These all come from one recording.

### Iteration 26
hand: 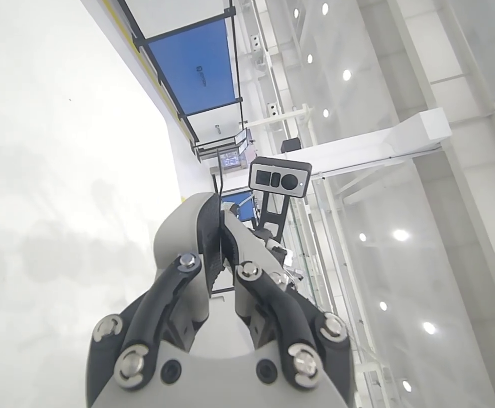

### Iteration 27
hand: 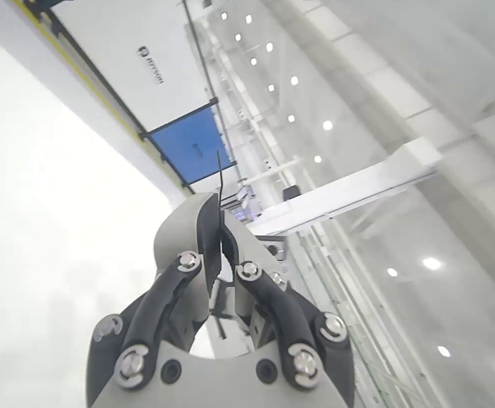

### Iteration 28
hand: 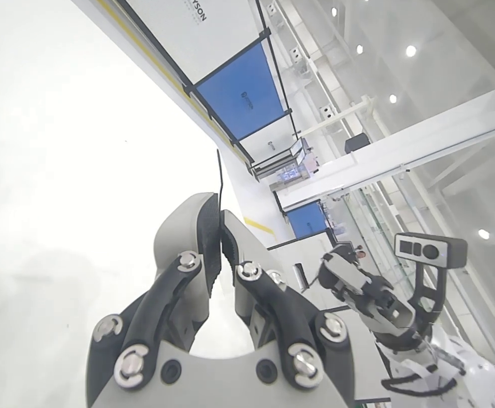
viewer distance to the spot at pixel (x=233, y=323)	0.39 m.
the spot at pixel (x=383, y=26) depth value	4.60 m.
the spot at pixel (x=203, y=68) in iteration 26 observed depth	2.74 m.
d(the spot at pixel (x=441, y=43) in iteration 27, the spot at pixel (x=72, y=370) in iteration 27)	4.85 m.
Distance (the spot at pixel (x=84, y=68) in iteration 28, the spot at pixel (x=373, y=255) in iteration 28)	6.14 m.
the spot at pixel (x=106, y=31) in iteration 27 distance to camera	1.72 m.
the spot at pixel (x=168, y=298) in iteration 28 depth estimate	0.07 m.
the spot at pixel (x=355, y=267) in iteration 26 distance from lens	5.44 m.
